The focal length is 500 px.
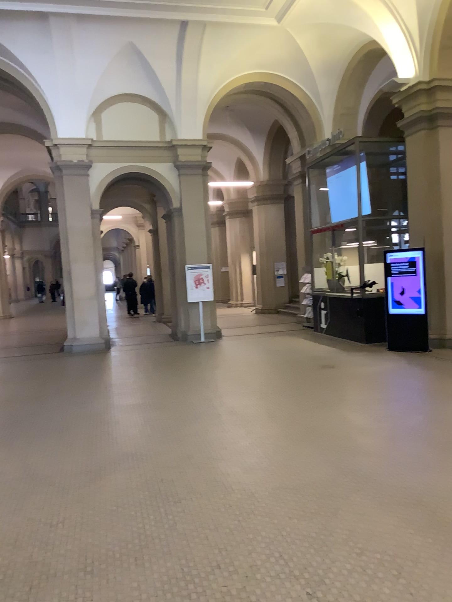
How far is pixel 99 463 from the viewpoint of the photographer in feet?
14.0

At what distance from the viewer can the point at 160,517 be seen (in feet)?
10.7

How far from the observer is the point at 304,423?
4941 millimetres

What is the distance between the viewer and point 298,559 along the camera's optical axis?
270cm

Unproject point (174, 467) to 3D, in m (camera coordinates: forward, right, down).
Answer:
(4.07, -0.41, 1.42)

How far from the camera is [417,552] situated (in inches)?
106

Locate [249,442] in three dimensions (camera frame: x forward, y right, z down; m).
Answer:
(4.56, 0.22, 1.35)

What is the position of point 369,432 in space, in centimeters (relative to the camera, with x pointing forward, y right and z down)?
(457, 133, 127)

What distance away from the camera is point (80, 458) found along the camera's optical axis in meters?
4.39

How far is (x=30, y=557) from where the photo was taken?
9.45 feet

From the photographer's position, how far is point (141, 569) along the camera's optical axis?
2709mm

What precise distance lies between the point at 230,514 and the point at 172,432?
5.85ft

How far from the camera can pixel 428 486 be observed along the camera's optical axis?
348 cm

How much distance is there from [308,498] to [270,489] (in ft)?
0.99
